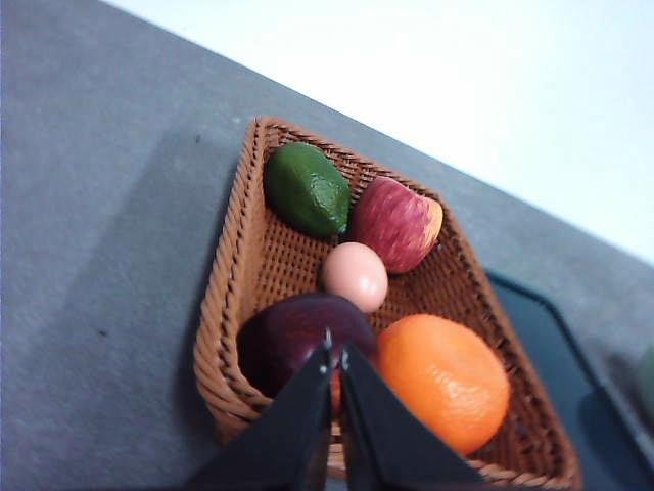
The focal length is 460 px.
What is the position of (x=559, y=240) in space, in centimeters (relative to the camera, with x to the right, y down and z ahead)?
(36.0, -0.6, 76.6)

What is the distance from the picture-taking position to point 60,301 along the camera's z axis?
0.780 feet

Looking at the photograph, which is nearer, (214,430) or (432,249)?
(214,430)

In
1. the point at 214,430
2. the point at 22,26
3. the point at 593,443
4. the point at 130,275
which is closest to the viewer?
the point at 214,430

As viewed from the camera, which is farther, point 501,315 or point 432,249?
point 432,249

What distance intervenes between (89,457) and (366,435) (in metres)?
0.159

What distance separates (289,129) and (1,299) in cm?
24.2

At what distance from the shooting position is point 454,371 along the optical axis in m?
0.231

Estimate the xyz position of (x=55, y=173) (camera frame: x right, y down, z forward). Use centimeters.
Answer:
(-18.8, -4.7, 30.9)

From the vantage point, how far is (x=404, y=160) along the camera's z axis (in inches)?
27.55

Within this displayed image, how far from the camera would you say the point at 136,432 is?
20.6 centimetres

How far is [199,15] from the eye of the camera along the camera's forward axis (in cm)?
63.2

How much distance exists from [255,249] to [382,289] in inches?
3.43

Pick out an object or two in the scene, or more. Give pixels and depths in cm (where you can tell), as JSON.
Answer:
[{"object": "wicker basket", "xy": [255, 256]}, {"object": "red-yellow apple", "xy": [395, 222], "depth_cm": 34.8}, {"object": "dark purple fruit", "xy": [296, 338], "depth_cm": 20.1}, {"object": "green avocado", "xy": [307, 189], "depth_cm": 34.8}, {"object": "pink egg", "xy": [355, 275], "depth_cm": 30.1}]

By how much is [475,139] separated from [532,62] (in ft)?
0.453

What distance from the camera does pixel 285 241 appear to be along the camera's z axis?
355 millimetres

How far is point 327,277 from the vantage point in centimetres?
31.0

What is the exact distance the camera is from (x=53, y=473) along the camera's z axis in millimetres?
178
